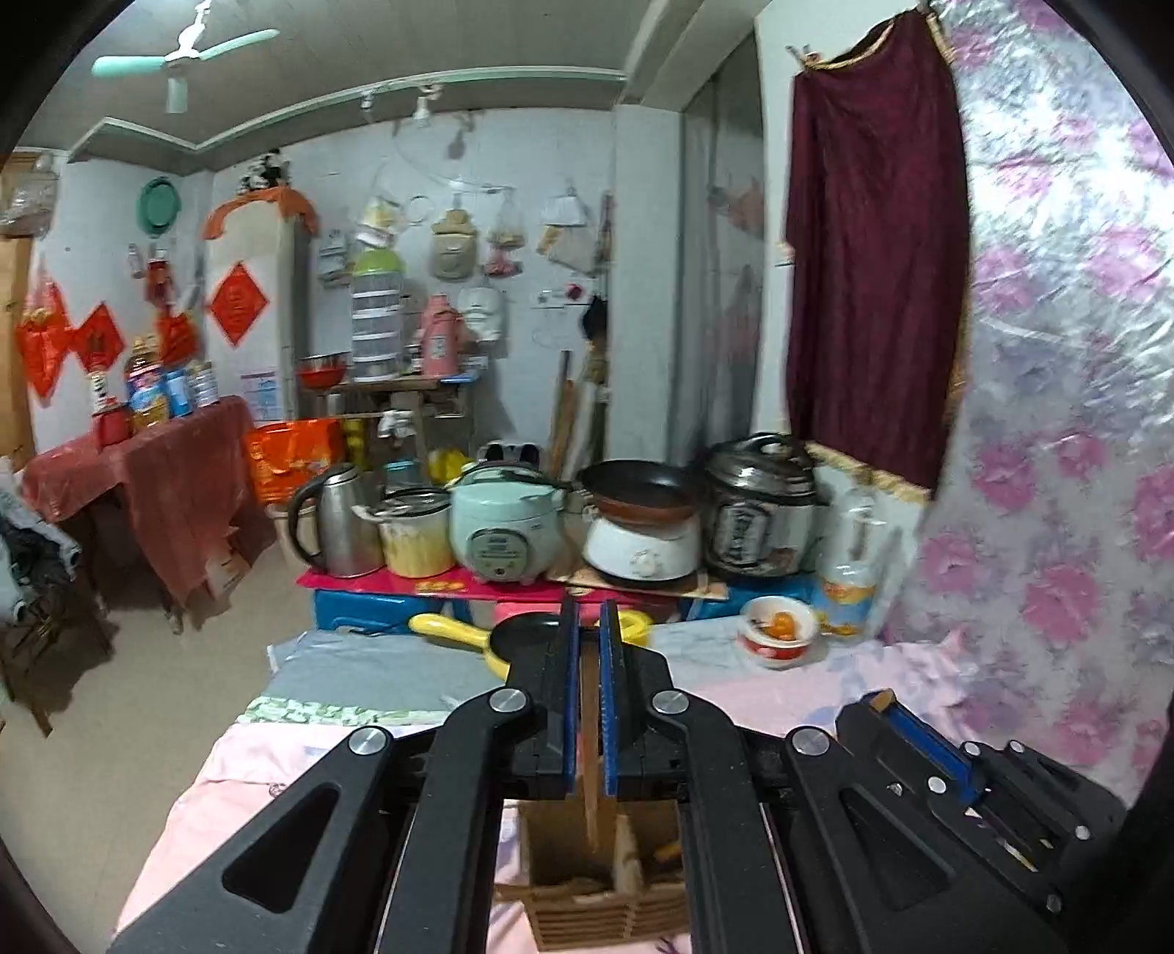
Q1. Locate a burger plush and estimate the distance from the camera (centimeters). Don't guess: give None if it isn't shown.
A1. None

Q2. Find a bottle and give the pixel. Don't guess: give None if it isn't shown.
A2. column 852, row 580

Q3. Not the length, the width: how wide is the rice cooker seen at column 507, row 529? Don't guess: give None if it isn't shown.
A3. 24.3 cm.

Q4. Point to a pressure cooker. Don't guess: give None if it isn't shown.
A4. column 764, row 507

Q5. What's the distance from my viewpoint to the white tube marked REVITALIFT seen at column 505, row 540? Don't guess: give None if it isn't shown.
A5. None

